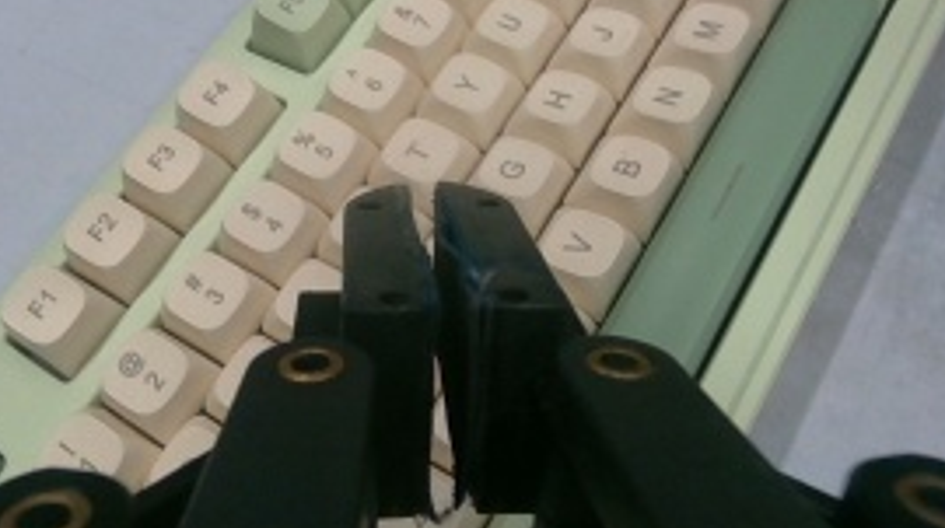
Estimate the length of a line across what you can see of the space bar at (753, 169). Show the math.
Real span ≈ 1.6 cm
Edges: (708, 146), (789, 188)
Apparent span = sqrt((789 - 708)^2 + (188 - 146)^2) = 91 px
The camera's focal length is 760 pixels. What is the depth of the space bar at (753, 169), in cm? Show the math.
Distance = focal length * real span / apparent span = 760 * 1.6 / 91 = 13.4 cm
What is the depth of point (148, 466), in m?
0.137
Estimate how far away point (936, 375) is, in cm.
14.4
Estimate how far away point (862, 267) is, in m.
0.156
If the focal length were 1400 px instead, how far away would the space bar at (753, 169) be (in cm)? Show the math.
Distance = focal length * real span / apparent span = 1400 * 1.6 / 91 = 24.6 cm
